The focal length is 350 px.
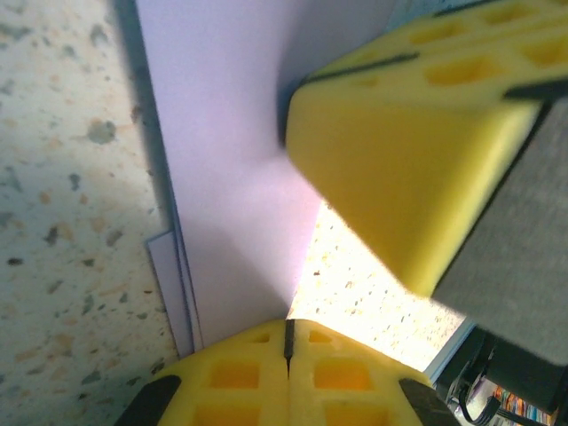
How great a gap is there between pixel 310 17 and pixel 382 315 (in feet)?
0.387

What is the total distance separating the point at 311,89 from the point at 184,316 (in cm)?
5.0

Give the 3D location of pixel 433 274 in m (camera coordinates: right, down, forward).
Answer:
(0.024, 0.010, 0.055)

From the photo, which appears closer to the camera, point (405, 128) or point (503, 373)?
point (405, 128)

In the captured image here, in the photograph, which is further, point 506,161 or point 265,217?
point 265,217

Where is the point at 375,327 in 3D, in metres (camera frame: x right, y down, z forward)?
(0.038, 0.047, 0.143)

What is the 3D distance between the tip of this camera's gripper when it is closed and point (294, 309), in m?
0.008

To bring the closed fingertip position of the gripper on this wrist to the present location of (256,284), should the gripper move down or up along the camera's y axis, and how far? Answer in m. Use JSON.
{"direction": "up", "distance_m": 0.018}

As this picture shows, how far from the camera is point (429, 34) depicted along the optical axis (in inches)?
2.75

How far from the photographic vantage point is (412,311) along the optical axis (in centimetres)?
16.9

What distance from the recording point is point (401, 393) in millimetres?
57

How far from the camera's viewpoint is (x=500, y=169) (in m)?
0.043

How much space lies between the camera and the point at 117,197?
0.171ft

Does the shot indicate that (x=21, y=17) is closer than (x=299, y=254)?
Yes

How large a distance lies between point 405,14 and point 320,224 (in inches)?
2.23

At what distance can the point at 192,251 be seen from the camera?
64 mm

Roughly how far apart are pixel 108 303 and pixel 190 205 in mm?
21

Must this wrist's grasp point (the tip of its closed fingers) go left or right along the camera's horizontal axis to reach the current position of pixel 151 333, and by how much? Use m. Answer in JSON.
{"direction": "left", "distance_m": 0.026}

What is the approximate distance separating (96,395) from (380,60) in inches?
3.10

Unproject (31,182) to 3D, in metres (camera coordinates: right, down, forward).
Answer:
(-0.032, -0.004, 0.044)

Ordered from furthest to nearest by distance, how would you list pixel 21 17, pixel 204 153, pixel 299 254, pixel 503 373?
pixel 503 373
pixel 299 254
pixel 204 153
pixel 21 17

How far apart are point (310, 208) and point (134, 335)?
0.047m

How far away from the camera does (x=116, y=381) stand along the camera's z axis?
63 millimetres

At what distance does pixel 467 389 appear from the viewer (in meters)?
0.295

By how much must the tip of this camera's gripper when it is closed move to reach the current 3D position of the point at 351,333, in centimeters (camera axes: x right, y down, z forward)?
(2.4, 1.0, 3.5)

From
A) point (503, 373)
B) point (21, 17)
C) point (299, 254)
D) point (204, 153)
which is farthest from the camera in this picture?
point (503, 373)

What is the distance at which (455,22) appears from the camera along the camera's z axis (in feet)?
0.223
